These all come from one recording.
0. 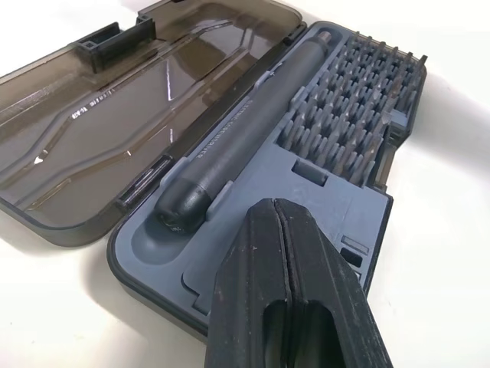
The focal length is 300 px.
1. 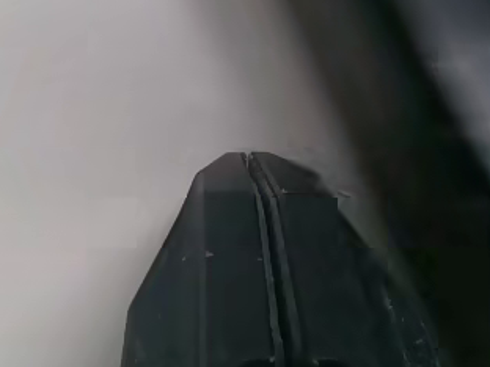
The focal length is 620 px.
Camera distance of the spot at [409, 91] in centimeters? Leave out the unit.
8

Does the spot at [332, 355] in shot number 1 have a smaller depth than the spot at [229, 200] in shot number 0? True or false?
True.

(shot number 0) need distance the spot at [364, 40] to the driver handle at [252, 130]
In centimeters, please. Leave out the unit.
12

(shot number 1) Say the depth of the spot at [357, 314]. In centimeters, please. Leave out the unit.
7

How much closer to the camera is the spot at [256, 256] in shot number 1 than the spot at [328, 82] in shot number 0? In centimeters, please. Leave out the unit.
9

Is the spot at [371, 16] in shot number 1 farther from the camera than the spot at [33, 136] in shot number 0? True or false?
False.

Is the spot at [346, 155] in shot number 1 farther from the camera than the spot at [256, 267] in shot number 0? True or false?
True.

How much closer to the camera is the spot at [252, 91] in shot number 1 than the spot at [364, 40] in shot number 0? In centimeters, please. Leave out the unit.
8

